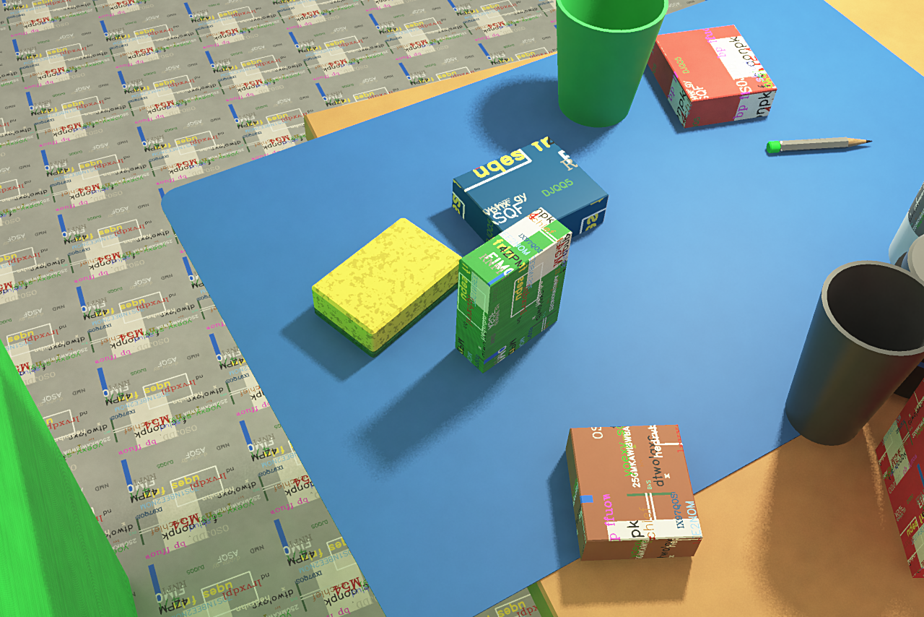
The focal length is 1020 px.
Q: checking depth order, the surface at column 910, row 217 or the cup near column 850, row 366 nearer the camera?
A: The cup near column 850, row 366
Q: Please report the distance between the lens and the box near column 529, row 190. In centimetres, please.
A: About 75.6 cm
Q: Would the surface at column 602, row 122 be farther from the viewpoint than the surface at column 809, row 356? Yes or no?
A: Yes
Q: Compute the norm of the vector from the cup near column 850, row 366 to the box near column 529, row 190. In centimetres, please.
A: About 27.0 cm
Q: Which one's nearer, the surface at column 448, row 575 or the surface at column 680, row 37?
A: The surface at column 448, row 575
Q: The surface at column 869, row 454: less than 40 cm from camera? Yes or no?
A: No
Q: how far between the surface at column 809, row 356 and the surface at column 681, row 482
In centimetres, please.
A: About 11.0 cm
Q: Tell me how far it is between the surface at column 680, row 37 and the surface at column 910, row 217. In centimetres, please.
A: About 25.9 cm
